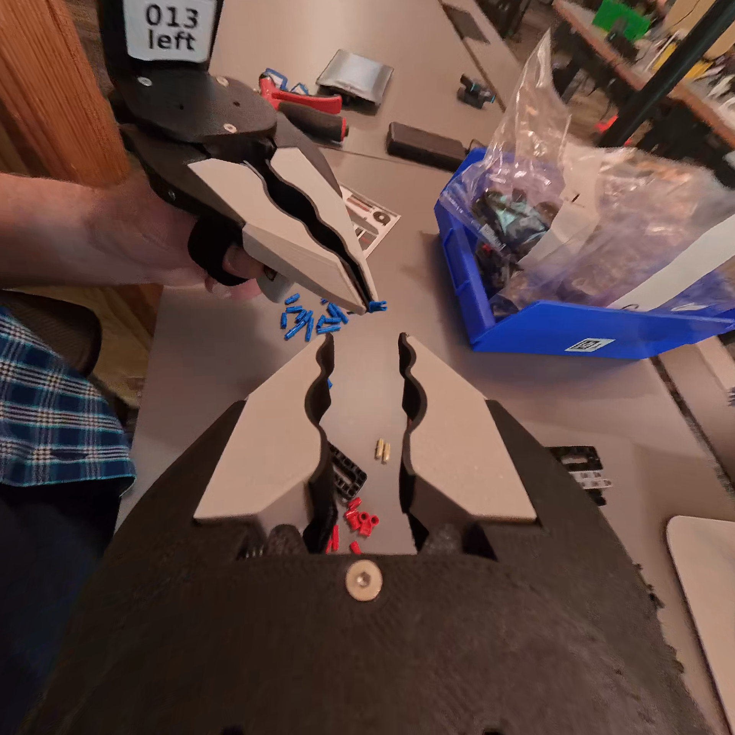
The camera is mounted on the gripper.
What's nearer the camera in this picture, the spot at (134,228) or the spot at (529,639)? the spot at (529,639)
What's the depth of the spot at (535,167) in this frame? 12 inches
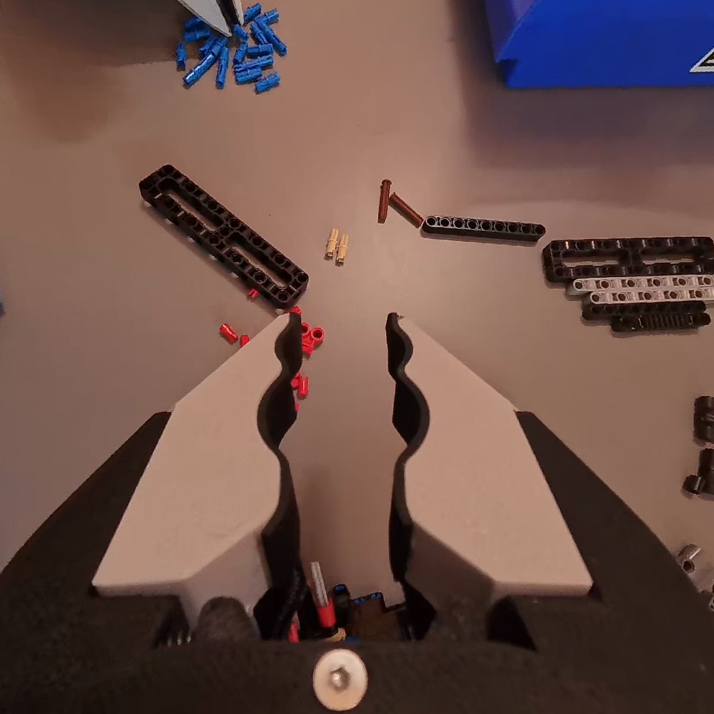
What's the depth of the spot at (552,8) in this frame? 9 inches
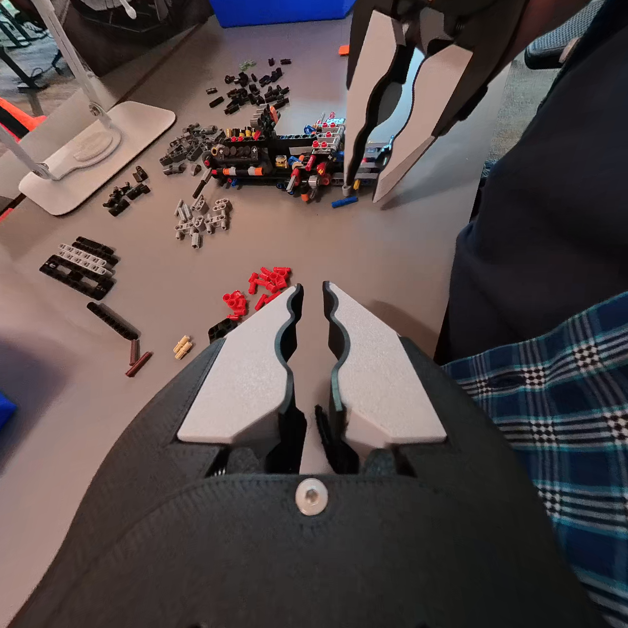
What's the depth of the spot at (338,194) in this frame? 10 inches
